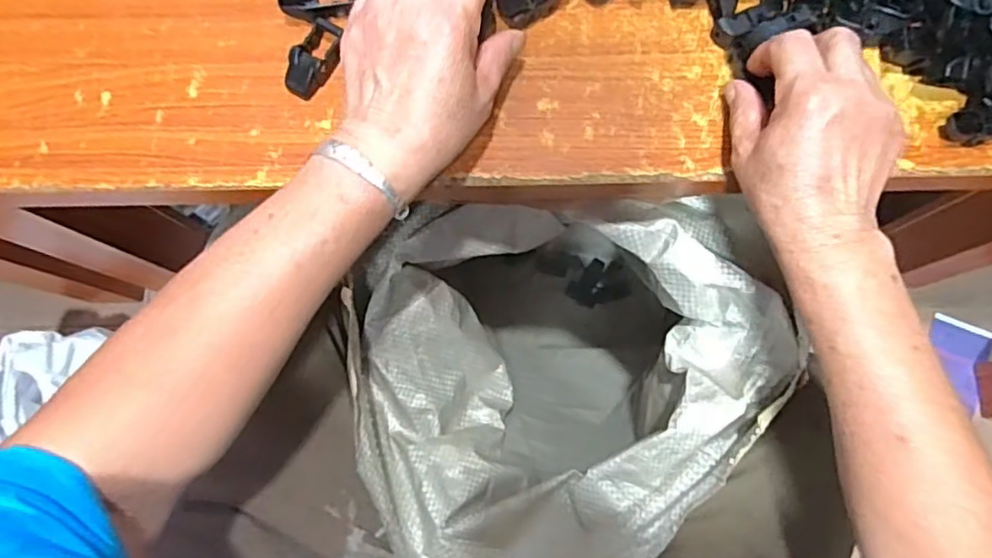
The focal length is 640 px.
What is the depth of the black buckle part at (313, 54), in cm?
41.1
